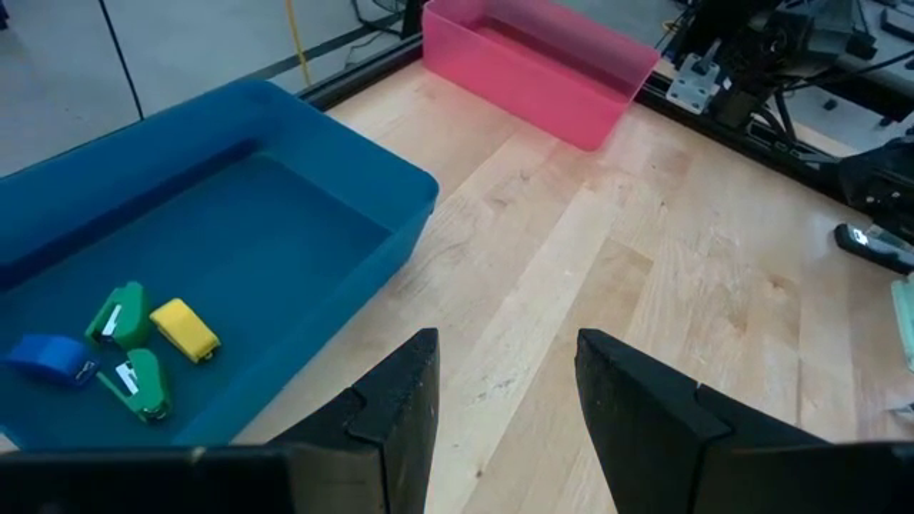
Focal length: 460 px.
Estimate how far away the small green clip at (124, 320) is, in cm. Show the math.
Actual span ≈ 3.3 cm
Opposite edges: (111, 341), (145, 291)
Span in pixels = √((145 − 111)² + (341 − 291)²) = 60 px
Depth = focal length × actual span / span in pixels = 460 × 3.3 / 60 = 25.3 cm
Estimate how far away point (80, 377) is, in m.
0.253
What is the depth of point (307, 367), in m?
0.292
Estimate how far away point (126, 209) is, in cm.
32.2
